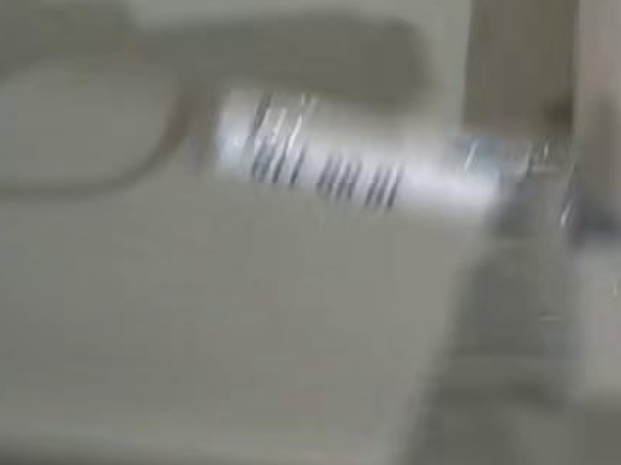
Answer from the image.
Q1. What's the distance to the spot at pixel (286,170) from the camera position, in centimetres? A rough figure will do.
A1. 39 centimetres

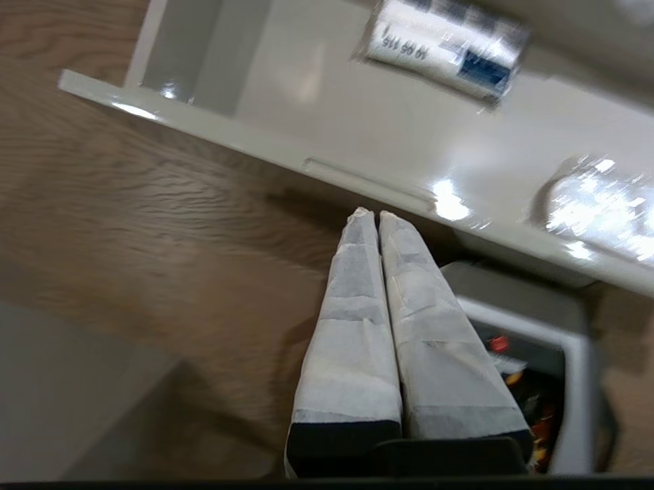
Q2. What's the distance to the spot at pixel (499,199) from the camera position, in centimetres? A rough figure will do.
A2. 60 centimetres

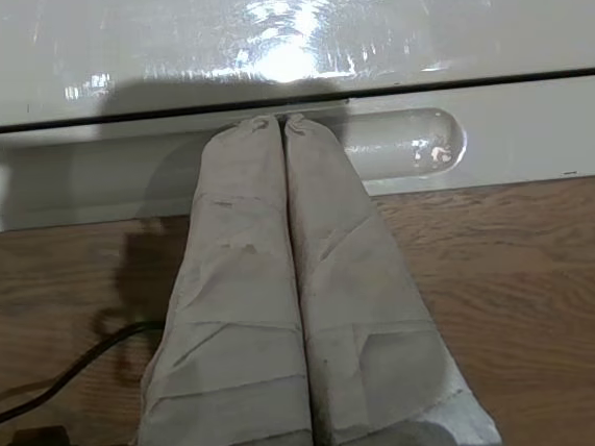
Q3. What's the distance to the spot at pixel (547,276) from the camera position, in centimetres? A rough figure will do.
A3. 75 centimetres

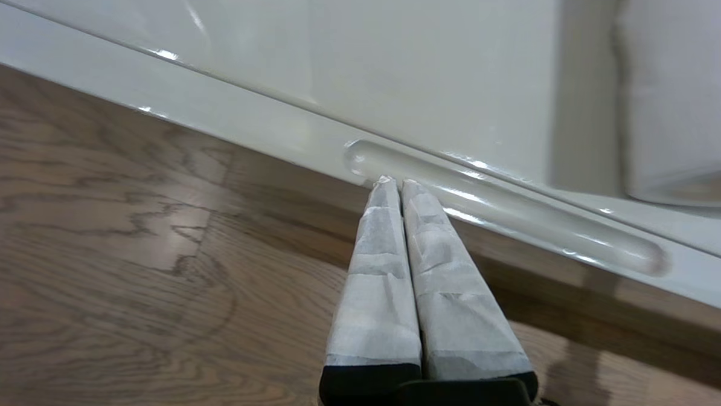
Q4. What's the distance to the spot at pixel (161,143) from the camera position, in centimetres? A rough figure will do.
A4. 71 centimetres

